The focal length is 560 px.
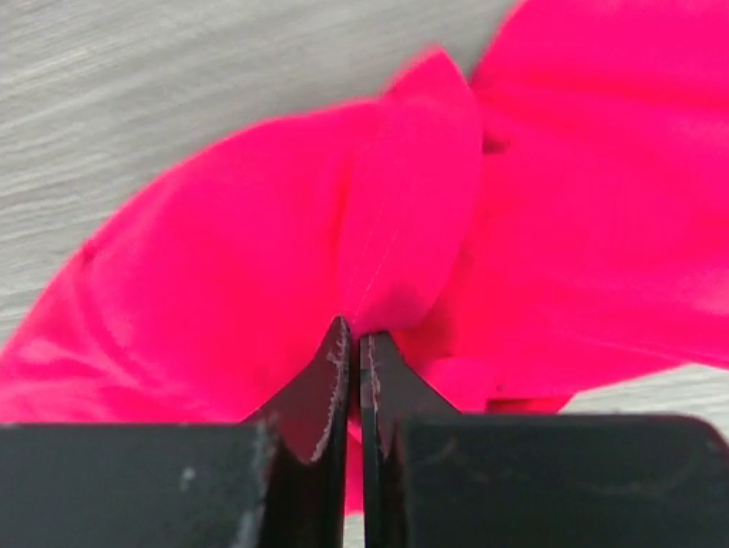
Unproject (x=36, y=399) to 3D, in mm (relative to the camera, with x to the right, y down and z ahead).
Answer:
(-122, 47, 208)

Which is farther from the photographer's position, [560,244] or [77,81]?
[77,81]

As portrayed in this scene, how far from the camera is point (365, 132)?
0.199 meters

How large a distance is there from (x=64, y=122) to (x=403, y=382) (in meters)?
0.223

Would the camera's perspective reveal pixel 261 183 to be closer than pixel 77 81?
Yes

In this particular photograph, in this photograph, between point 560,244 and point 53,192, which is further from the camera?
point 53,192

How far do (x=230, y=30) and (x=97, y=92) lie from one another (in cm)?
6.8

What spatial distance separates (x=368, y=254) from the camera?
0.175m

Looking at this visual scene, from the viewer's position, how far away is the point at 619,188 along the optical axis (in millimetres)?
194

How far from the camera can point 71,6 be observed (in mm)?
238

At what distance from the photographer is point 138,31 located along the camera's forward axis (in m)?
0.234

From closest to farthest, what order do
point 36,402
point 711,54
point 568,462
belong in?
point 568,462 < point 711,54 < point 36,402

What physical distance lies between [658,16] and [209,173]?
6.59 inches

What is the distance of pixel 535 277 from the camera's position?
197 mm

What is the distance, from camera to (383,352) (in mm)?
119

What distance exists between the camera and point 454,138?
18.6 centimetres

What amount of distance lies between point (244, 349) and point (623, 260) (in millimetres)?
135

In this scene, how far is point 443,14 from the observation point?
0.685 ft

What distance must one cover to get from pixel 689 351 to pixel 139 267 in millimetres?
193

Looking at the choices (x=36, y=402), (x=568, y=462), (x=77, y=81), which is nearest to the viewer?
(x=568, y=462)

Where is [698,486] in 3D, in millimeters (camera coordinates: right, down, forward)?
(20, 12, 32)

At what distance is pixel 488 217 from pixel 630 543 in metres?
0.177

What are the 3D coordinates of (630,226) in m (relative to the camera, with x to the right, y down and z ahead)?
(0.093, -0.017, 0.192)
